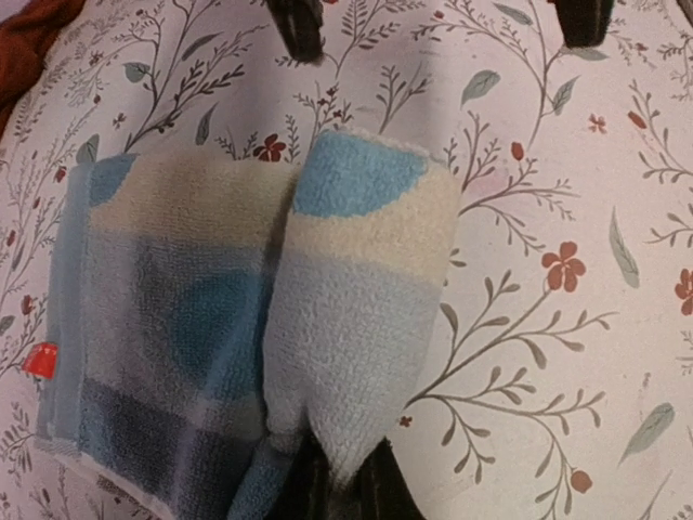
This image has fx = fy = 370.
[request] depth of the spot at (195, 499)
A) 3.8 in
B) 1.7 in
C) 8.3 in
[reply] A) 3.8 in
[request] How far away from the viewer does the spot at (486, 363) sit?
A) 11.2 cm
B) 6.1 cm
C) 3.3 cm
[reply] A) 11.2 cm
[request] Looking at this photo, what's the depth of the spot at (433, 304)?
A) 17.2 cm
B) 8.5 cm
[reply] B) 8.5 cm
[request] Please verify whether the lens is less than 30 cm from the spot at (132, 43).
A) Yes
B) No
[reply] A) Yes
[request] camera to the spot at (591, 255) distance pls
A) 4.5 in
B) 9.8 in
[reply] A) 4.5 in
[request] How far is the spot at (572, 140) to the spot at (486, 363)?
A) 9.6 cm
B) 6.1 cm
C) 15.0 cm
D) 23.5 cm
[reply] A) 9.6 cm
